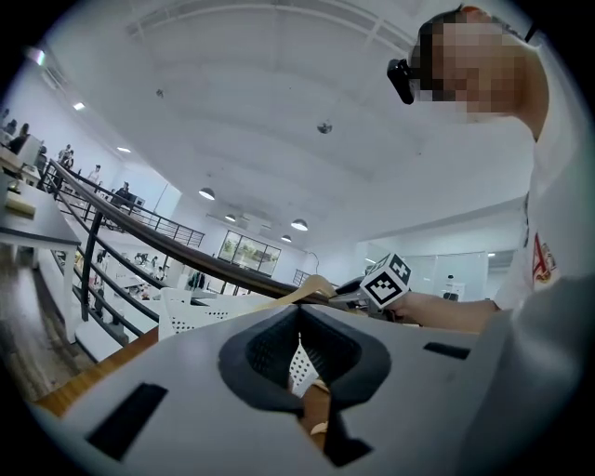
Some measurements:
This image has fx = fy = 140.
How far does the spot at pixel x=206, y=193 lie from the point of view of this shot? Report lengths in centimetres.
Maybe 369.7 centimetres.
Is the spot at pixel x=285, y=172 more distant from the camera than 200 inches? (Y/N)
N
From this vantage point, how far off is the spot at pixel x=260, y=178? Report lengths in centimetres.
Estimated at 452.9 centimetres.
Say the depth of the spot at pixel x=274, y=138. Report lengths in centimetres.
About 290.9 centimetres from the camera.
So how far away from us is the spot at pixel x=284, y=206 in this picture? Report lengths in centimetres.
I'd say 594.3 centimetres.
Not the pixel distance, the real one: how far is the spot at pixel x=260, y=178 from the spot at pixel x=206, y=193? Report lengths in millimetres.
~1825 millimetres
